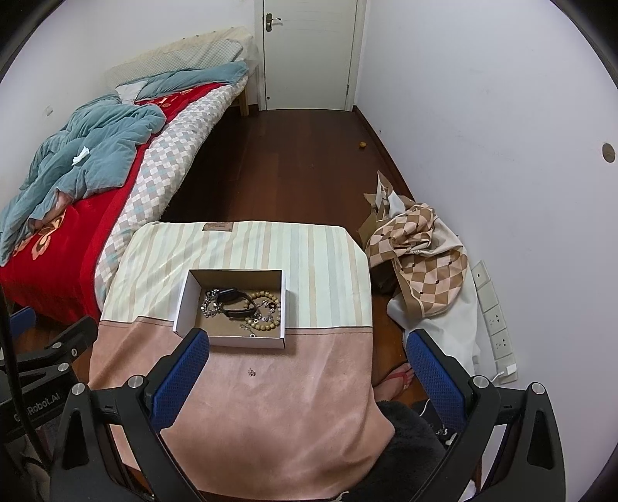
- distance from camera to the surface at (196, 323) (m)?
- 0.405 m
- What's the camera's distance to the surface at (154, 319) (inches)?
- 15.4 in
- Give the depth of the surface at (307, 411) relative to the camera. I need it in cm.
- 33.3 cm
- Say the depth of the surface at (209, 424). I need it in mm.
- 306 mm
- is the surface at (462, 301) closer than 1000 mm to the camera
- yes
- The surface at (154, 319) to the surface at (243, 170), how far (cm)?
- 122.7 cm
